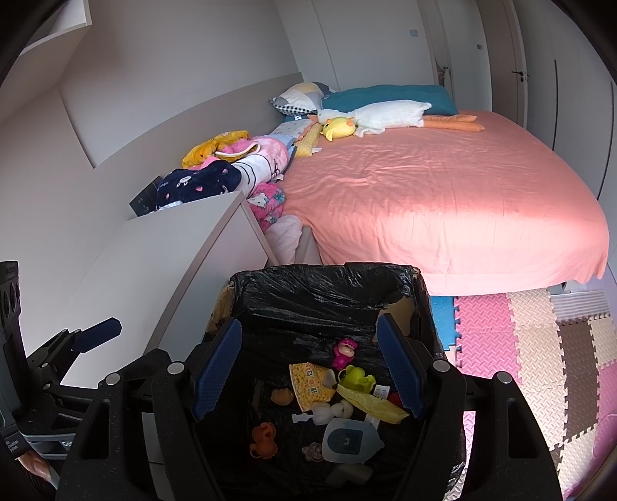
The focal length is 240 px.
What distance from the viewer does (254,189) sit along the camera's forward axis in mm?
812

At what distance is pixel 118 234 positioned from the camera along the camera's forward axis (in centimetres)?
54.5

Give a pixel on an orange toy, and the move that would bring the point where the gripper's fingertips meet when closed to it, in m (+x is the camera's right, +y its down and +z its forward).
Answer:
(264, 439), offset (-0.086, 0.303, 0.216)

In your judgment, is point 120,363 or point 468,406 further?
point 120,363

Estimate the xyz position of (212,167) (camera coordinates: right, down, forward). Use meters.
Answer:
(-0.292, -0.278, 0.634)

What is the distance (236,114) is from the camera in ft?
3.728

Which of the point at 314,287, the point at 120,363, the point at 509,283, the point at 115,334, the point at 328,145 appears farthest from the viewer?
the point at 328,145

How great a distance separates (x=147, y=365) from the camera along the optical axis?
10.5cm

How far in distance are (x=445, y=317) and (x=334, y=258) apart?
547 millimetres

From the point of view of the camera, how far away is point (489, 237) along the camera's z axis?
0.643 metres

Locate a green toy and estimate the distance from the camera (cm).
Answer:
(357, 379), 38.5 cm

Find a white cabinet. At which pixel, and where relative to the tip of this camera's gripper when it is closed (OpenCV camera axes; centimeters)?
(154, 262), offset (-27.1, -3.1, 22.1)

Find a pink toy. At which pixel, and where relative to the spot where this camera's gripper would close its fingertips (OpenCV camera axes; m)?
(344,352), offset (0.066, 0.141, 0.299)

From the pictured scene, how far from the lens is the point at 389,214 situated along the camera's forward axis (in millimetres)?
747

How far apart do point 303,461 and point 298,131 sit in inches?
60.41

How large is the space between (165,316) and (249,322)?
17.0cm

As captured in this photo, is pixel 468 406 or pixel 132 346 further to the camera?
pixel 132 346

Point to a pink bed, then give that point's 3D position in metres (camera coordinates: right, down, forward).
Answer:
(444, 193), at (0.477, -0.236, 0.721)

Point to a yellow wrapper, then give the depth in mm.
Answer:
(311,385), 407 mm

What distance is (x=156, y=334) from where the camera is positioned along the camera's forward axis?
0.244 metres

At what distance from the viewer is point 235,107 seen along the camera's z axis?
1119 mm

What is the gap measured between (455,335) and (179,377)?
1016mm

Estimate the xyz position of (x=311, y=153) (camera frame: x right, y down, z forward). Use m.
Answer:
(0.010, -0.580, 1.204)
